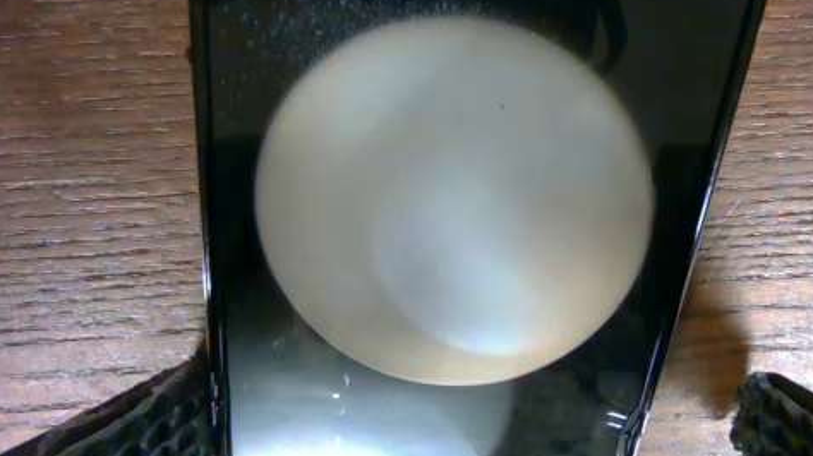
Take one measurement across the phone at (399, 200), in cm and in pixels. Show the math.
Real span ~ 7.7 cm
Opposite edges: (203, 200), (707, 200)
Span in the image = 707 - 203 = 504 px
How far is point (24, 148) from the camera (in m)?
0.082
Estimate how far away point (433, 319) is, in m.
0.089
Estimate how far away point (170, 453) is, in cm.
8.1
